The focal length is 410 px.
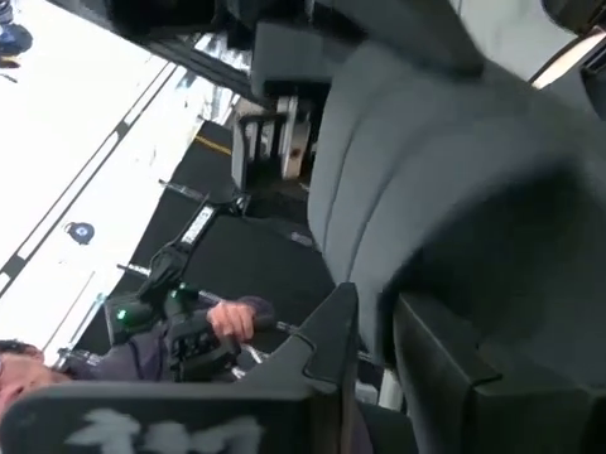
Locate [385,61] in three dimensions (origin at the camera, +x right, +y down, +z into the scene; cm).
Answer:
(2.4, -4.8, 11.6)

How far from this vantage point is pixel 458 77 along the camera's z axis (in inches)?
3.75

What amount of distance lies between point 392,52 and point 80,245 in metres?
2.813

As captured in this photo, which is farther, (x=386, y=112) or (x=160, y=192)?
(x=160, y=192)

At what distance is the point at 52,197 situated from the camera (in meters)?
2.673

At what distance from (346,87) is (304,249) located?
2409 millimetres

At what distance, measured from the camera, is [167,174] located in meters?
2.487

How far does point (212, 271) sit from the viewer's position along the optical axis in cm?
240.6

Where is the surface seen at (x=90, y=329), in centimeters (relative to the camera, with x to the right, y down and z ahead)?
(-112.0, 54.5, 222.8)

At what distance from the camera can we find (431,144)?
0.312 feet

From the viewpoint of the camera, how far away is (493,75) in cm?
9.5

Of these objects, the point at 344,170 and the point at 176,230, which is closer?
the point at 344,170

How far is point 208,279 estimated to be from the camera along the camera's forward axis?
2386 millimetres

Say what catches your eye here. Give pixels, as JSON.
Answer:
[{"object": "person", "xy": [78, 366]}]

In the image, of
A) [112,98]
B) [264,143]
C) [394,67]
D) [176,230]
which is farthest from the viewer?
[112,98]

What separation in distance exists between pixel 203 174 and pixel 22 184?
113.7cm

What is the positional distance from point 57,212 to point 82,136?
2.030 ft

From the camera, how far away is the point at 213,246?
8.042 ft
